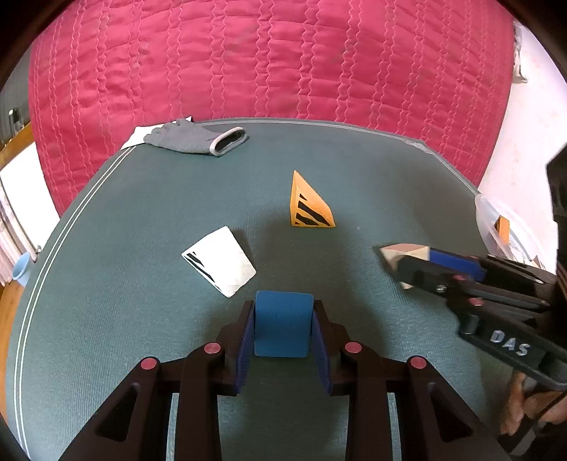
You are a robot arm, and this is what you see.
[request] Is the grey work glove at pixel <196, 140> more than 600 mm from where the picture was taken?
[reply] nope
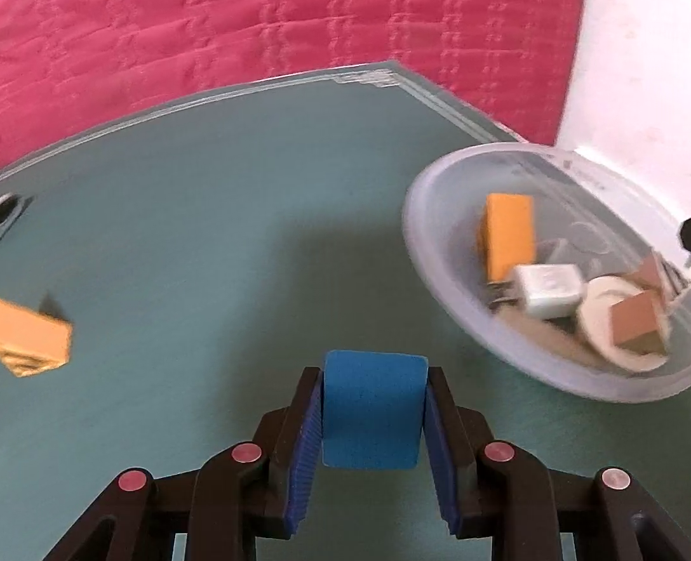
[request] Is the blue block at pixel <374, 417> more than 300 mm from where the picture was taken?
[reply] nope
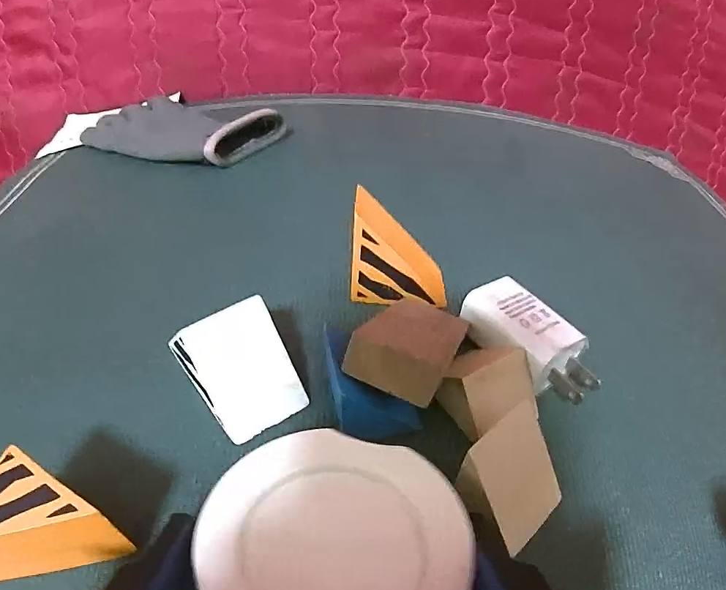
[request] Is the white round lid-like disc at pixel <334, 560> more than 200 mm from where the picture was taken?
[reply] nope
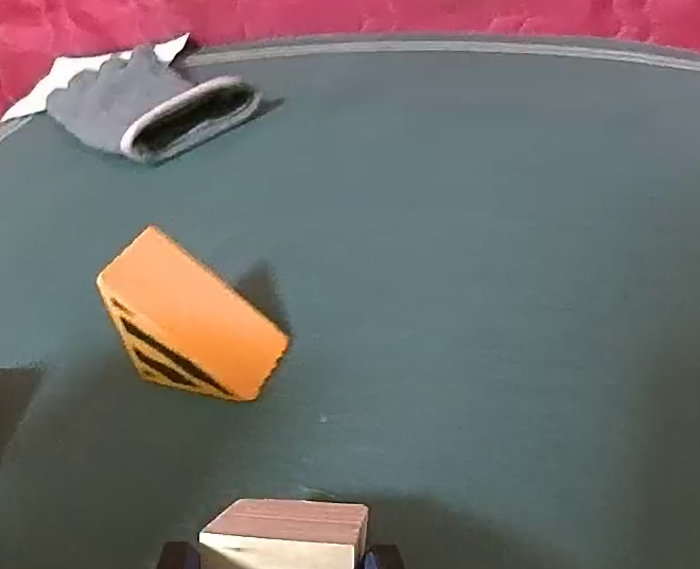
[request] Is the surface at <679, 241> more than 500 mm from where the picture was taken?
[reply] nope
